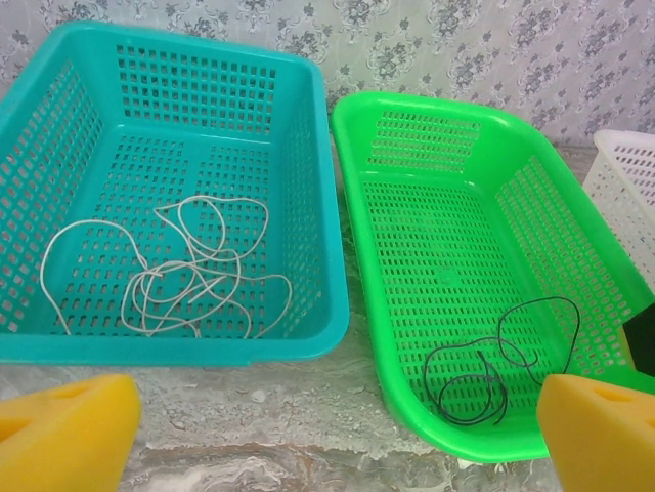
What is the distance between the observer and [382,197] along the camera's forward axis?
0.486 meters

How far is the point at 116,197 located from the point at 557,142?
0.688m

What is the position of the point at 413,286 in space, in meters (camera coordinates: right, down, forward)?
(0.084, 0.041, 0.415)

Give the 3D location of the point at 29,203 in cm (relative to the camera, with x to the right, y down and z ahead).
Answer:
(-24.1, -3.4, 31.6)

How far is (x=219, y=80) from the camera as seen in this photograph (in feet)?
1.461

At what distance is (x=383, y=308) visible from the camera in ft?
0.923

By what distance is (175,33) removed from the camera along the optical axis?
42.2 cm

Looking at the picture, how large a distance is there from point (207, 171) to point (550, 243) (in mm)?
385

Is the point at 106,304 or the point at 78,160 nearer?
the point at 106,304

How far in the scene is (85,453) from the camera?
7.6cm

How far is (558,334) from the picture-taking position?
40.8 cm

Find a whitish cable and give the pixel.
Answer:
(189,282)

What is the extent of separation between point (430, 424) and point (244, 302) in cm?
19.4

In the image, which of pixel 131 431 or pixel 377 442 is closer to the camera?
pixel 131 431

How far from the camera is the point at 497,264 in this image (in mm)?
460

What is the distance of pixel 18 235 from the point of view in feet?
0.991

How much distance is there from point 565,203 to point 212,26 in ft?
1.387

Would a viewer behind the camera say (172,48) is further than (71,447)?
Yes

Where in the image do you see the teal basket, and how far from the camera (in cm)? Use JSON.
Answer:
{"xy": [307, 205], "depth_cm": 35.1}
